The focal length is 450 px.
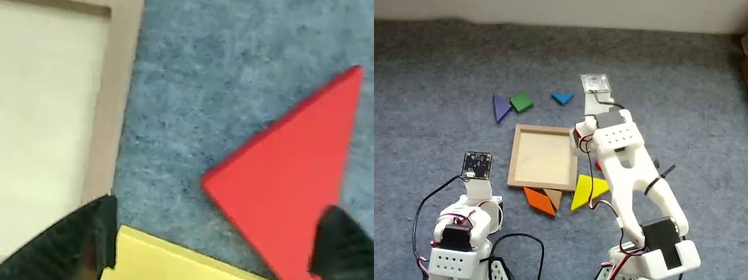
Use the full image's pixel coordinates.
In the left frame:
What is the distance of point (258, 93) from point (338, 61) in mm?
30

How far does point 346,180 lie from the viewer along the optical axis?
175 millimetres

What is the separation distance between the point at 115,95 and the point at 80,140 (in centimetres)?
2.4

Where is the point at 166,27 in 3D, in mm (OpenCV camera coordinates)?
(-7, -40, 160)

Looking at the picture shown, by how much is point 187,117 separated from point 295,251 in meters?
0.064

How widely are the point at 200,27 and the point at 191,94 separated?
0.024 m

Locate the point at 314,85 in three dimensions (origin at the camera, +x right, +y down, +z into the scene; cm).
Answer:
(4.6, -2.0, 16.7)

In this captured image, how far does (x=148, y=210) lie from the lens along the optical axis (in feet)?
0.576

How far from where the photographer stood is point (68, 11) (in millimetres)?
155

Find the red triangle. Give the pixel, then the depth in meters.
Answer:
(294, 174), 0.165 meters

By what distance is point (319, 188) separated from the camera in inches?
6.60

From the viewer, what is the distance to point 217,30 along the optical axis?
161 millimetres

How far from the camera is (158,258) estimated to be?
0.170 metres

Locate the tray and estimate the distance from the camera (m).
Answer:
(119,85), 0.155 m

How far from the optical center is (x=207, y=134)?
169 millimetres

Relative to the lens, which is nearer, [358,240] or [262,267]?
[358,240]

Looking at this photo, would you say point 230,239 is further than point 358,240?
Yes

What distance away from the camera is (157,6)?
158 mm

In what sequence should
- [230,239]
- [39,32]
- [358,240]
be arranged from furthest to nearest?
[230,239]
[39,32]
[358,240]
